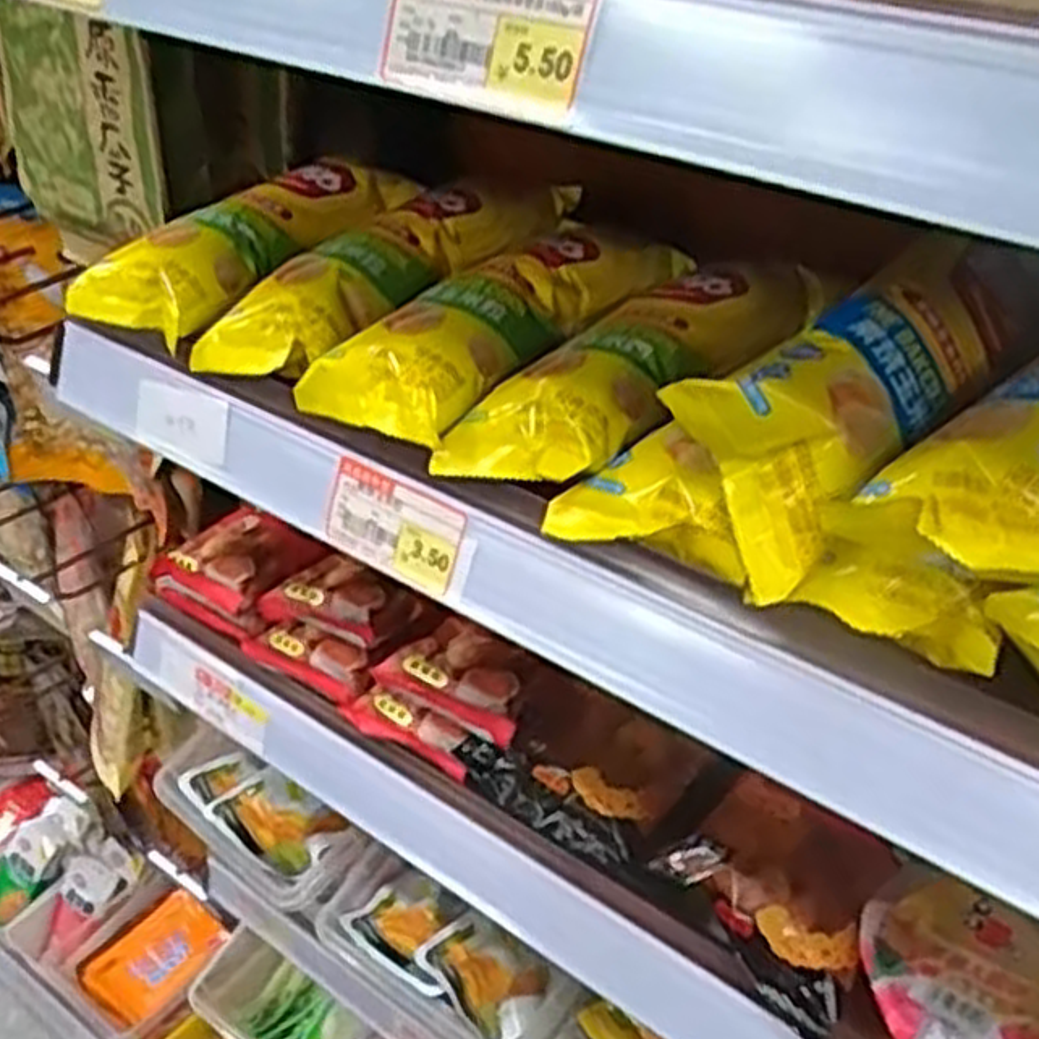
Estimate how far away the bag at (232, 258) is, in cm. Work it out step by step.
Endpoints: (67, 314), (417, 187)
True size ≈ 18.9 cm
Apparent size = √((417 − 67)² + (314 − 187)²) = 372 px
Focal length ≈ 1150 px
Distance from the camera = focal length × true size ÷ apparent size = 1150 × 18.9 ÷ 372 = 58.4 cm
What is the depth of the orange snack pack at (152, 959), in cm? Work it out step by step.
Endpoints: (99, 1007), (215, 914)
True size ≈ 17.0 cm
Apparent size = √((215 − 99)² + (1007 − 914)²) = 149 px
Distance from the camera = focal length × true size ÷ apparent size = 1150 × 17.0 ÷ 149 = 131.2 cm
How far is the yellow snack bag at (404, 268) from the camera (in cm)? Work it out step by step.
Endpoints: (189, 366), (578, 192)
True size ≈ 20.8 cm
Apparent size = √((578 − 189)² + (366 − 192)²) = 426 px
Distance from the camera = focal length × true size ÷ apparent size = 1150 × 20.8 ÷ 426 = 56.2 cm
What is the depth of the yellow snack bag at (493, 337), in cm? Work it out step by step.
Endpoints: (295, 402), (689, 261)
True size ≈ 18.9 cm
Apparent size = √((689 − 295)² + (402 − 261)²) = 418 px
Distance from the camera = focal length × true size ÷ apparent size = 1150 × 18.9 ÷ 418 = 52.0 cm
